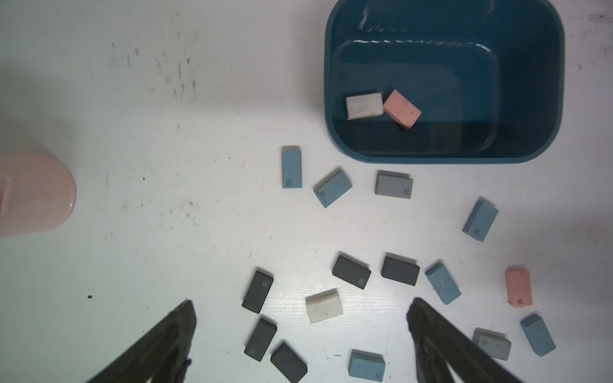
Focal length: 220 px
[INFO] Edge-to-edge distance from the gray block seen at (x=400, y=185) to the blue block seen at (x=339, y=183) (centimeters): 3 cm
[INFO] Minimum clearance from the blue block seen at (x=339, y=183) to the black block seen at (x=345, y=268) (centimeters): 6 cm
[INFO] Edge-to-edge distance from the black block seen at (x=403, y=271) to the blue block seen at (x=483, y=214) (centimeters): 8 cm
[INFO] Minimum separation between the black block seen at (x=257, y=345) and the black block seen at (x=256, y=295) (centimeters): 1 cm
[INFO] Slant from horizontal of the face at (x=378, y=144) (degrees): 2 degrees
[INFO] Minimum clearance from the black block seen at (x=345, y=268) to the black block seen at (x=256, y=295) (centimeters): 8 cm
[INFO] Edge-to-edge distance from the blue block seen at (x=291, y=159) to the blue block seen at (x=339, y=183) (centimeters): 2 cm
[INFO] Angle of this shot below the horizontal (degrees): 86 degrees
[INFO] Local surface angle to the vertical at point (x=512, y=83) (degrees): 7 degrees
